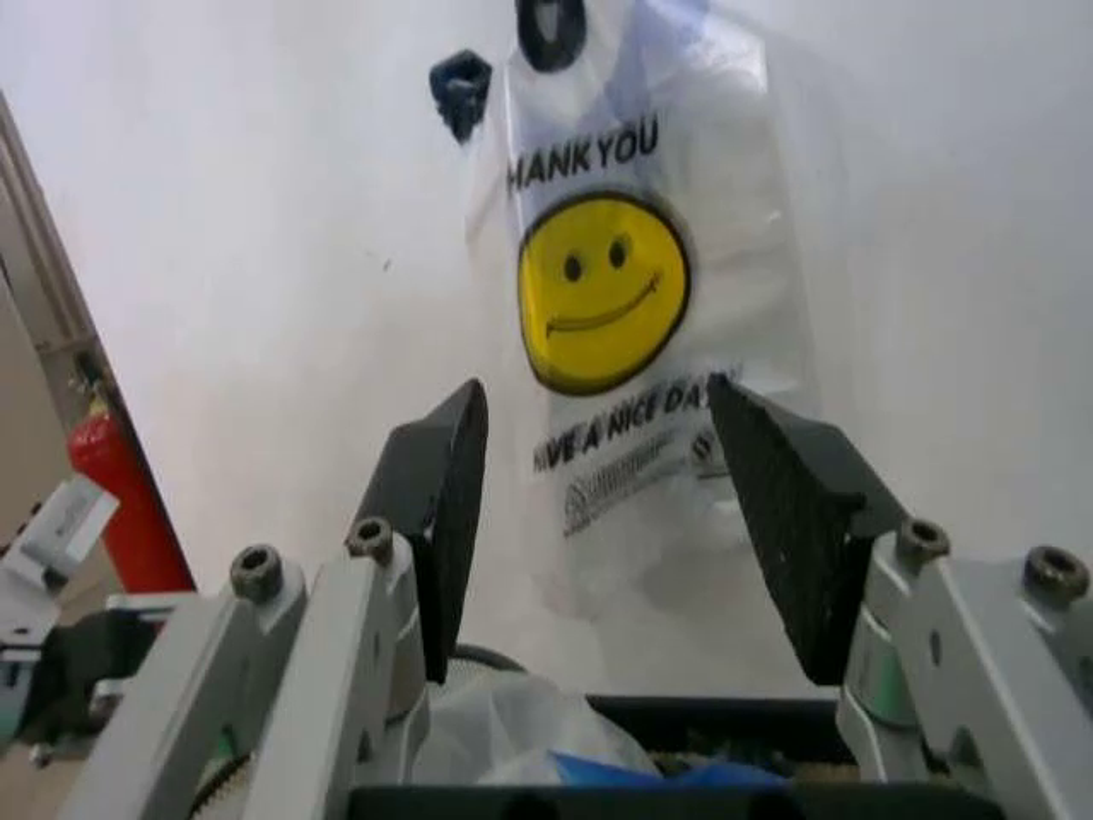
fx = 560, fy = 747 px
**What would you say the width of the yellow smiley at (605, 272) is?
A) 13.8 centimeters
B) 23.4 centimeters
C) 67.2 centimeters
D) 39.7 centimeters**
A) 13.8 centimeters

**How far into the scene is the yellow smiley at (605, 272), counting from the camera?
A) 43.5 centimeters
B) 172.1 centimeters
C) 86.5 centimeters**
A) 43.5 centimeters

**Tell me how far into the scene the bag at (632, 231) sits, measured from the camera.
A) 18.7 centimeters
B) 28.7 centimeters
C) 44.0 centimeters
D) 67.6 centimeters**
C) 44.0 centimeters

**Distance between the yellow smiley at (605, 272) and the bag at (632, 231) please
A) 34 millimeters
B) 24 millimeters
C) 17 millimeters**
A) 34 millimeters

